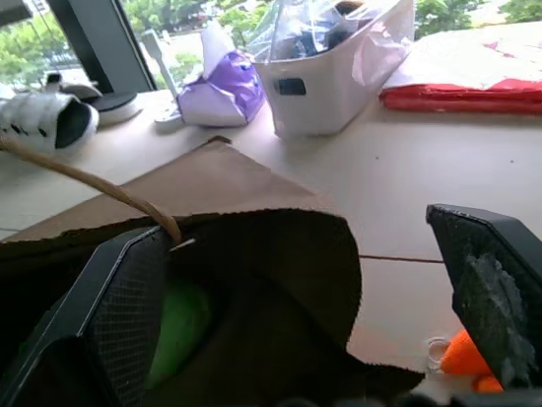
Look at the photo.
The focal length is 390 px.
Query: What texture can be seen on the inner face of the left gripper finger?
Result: It has a fine grid-like texture.
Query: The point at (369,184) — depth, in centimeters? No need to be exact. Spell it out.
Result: thirty-four centimetres
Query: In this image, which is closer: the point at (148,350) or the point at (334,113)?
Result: the point at (148,350)
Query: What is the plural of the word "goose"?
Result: Geese
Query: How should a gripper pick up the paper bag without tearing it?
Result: Grip it gently by its cord handle and lift slowly, keeping the bag upright.
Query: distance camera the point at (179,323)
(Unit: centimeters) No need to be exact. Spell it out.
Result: twenty-one centimetres
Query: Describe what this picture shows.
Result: A gripper is positioned over an open brown paper bag with something green inside, on a white surface by a window with a white bin, a purple package, footwear and a red and white item near the glass.
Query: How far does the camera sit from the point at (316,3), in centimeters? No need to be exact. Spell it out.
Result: forty-two centimetres
